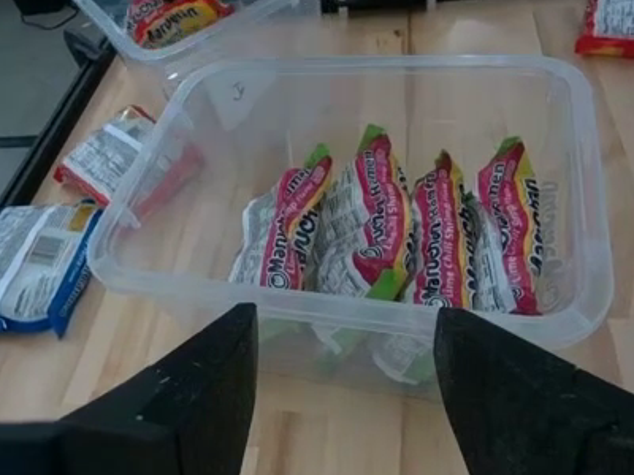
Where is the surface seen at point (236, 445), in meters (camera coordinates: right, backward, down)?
(-0.014, -0.086, 0.035)

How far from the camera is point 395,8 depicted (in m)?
0.646

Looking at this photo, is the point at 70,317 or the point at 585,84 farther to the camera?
the point at 70,317

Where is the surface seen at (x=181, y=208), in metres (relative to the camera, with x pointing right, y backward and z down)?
(-0.094, -0.355, -0.020)

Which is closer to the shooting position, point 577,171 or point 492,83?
point 577,171

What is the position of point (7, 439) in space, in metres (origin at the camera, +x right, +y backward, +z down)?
(-0.021, -0.034, 0.014)

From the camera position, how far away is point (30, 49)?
2673 millimetres

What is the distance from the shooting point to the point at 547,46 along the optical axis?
551 millimetres

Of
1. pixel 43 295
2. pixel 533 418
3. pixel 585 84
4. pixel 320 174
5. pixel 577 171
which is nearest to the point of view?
pixel 533 418

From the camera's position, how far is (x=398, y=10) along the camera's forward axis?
64.3 cm

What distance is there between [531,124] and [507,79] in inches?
1.34

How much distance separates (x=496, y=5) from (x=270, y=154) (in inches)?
14.93

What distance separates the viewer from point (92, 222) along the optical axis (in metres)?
0.462

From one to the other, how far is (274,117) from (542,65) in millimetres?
187

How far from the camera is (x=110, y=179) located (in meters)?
0.476

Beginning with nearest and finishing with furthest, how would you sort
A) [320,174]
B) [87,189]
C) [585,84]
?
[585,84]
[320,174]
[87,189]

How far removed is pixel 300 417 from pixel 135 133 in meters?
0.324

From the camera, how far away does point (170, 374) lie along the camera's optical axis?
2.84 inches

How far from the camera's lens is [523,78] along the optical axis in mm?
313

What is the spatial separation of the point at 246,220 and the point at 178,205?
0.054 metres

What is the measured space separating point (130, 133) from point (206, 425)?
48.5 centimetres

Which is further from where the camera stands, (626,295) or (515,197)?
(626,295)

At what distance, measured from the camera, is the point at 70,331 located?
1.361 ft
